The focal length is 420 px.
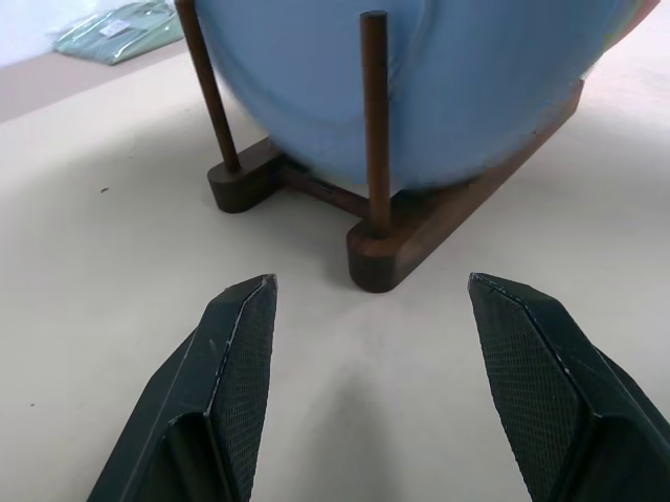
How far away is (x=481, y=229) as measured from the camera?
0.584 ft

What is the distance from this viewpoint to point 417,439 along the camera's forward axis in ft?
0.368

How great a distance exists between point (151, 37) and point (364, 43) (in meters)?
0.400

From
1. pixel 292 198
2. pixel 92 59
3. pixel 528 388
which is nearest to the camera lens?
pixel 528 388

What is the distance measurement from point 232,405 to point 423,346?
84 mm

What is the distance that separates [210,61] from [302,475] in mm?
152

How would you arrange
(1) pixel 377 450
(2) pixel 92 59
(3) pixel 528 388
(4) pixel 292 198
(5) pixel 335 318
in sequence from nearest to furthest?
(3) pixel 528 388
(1) pixel 377 450
(5) pixel 335 318
(4) pixel 292 198
(2) pixel 92 59

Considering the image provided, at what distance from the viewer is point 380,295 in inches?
6.15

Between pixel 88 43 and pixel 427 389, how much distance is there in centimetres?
49.6

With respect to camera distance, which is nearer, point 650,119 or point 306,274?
point 306,274

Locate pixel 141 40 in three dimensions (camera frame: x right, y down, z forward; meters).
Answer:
(-0.195, -0.216, 0.413)

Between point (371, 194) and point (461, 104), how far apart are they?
41mm

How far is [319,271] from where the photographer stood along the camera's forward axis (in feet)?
0.553

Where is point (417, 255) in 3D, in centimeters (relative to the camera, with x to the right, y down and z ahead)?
(3.2, 0.1, 16.0)

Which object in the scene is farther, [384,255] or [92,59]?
[92,59]

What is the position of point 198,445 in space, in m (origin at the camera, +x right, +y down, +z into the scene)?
(-0.020, 0.028, 0.060)

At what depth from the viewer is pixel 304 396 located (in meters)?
0.127

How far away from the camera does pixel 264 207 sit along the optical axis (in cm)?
20.4

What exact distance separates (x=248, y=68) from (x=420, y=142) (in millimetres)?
72

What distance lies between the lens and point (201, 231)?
0.637 ft

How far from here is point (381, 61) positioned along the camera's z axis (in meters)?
0.112

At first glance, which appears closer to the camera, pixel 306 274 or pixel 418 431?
pixel 418 431

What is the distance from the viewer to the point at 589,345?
0.067 meters
